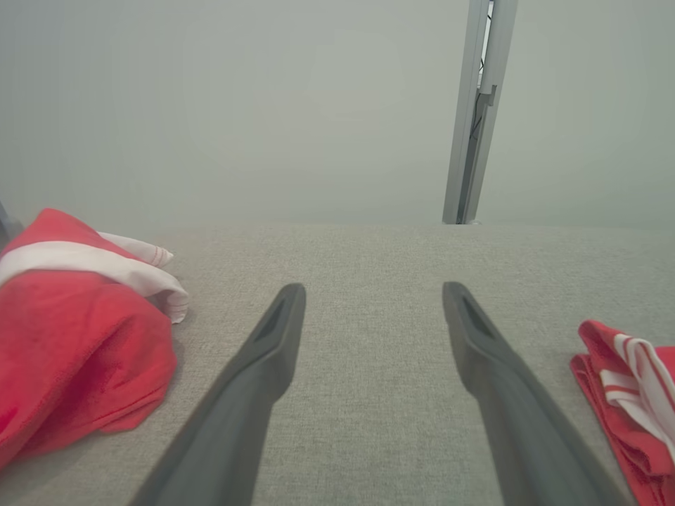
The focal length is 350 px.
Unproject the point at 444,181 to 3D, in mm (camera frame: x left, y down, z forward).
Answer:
(-218, -144, 686)

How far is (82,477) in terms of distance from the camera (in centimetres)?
19.0

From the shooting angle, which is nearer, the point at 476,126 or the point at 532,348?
the point at 532,348

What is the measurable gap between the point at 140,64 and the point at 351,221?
0.479m

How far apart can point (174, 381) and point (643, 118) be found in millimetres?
821

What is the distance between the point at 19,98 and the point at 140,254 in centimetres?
67.2

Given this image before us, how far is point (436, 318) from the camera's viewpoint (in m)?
0.261

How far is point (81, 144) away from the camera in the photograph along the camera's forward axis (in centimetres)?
73.6

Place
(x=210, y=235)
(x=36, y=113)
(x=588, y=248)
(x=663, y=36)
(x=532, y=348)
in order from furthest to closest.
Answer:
(x=36, y=113)
(x=663, y=36)
(x=210, y=235)
(x=588, y=248)
(x=532, y=348)

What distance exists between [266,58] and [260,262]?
1.407ft

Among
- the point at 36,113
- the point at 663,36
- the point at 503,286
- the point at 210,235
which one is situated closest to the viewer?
the point at 503,286

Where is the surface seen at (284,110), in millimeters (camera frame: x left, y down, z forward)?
(97, -262, 650)

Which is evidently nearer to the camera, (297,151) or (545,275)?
(545,275)

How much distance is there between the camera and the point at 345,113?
0.639 meters

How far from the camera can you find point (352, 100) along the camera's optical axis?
24.57 inches

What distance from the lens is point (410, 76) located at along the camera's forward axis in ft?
1.937

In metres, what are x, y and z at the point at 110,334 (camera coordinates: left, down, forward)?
(0.122, 0.044, 0.202)

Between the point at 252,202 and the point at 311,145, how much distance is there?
185 millimetres

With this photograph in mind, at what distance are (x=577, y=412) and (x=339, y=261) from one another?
228mm

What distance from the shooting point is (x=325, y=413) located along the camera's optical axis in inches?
7.98

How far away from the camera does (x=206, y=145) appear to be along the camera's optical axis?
707 millimetres

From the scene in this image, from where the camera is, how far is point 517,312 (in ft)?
0.852
